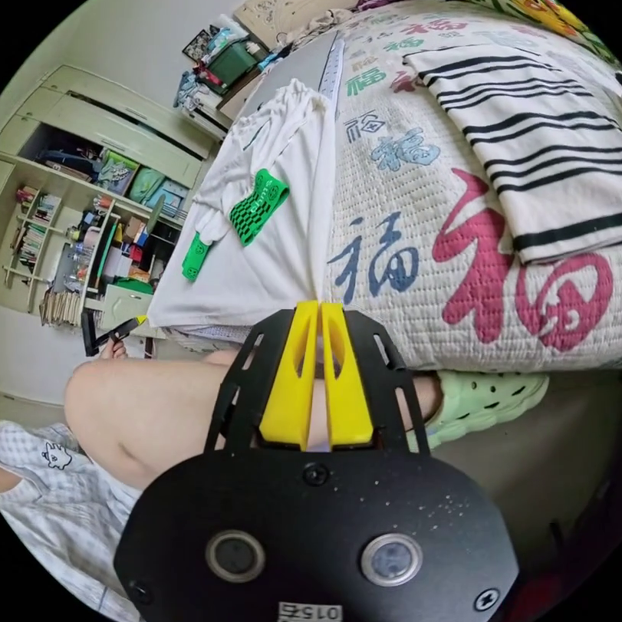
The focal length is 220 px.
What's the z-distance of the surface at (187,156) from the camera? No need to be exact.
214 cm
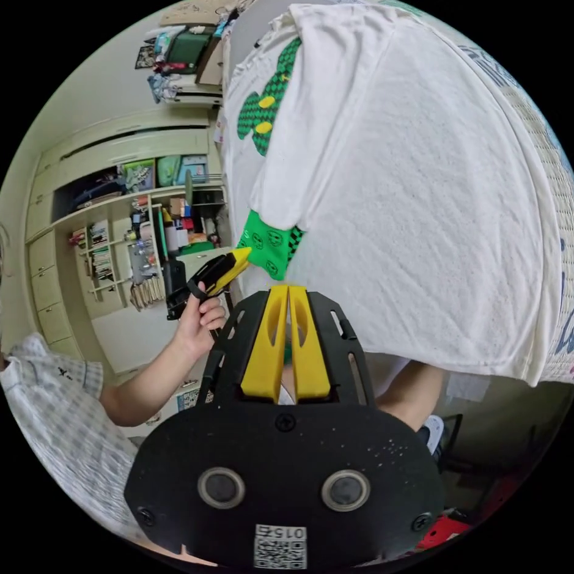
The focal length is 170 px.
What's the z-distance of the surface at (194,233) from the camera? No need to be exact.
223 cm
